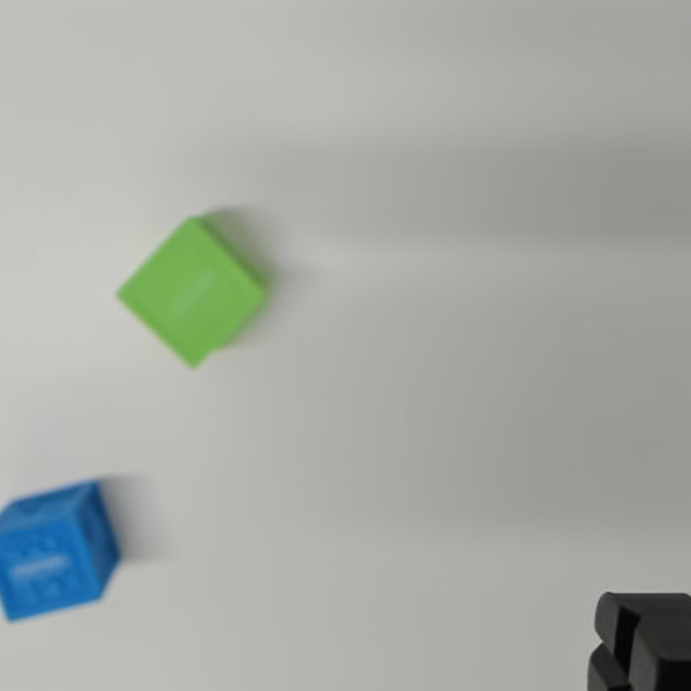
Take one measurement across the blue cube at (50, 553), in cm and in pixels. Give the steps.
Real span ≈ 6.9 cm
Edge pixels: (35, 494), (65, 609)
Span in the image = √((65 - 35)² + (609 - 494)²) = 119 px
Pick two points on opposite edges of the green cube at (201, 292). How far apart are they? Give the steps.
Real span ≈ 5.7 cm
Edge pixels: (157, 248), (240, 331)
Span in the image = √((240 - 157)² + (331 - 248)²) = 117 px
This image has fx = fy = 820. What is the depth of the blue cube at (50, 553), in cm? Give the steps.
Depth = focal length · real span / span in the image = 820 · 6.9 / 119 = 47.5 cm
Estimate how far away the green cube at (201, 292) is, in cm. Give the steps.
Depth = focal length · real span / span in the image = 820 · 5.7 / 117 = 39.9 cm
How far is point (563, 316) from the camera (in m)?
0.459
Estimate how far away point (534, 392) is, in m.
0.468
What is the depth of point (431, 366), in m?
0.466
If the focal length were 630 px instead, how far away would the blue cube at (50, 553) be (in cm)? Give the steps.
Depth = focal length · real span / span in the image = 630 · 6.9 / 119 = 36.5 cm
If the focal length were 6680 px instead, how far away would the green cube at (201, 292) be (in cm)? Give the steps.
Depth = focal length · real span / span in the image = 6680 · 5.7 / 117 = 325.4 cm
